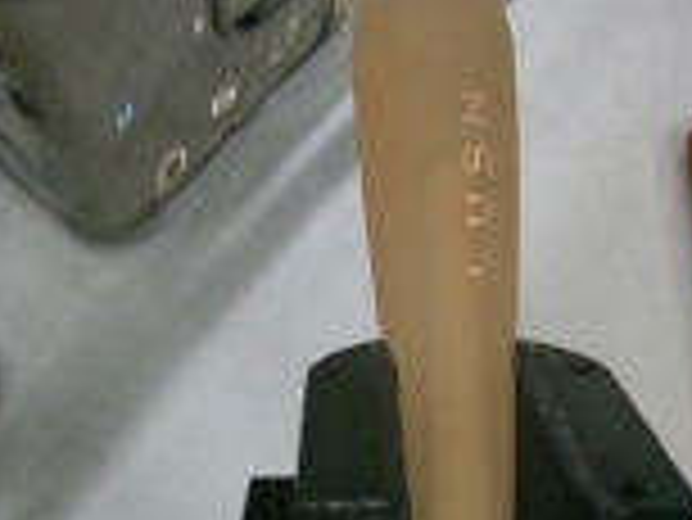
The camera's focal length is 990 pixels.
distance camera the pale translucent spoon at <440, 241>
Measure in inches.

3.6 in.

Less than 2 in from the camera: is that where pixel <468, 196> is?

Nope.

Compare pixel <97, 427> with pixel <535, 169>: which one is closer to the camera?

Pixel <97, 427>.

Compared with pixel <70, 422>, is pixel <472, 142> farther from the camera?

Nope.

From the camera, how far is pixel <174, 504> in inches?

6.7 in.

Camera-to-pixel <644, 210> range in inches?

7.9 in.

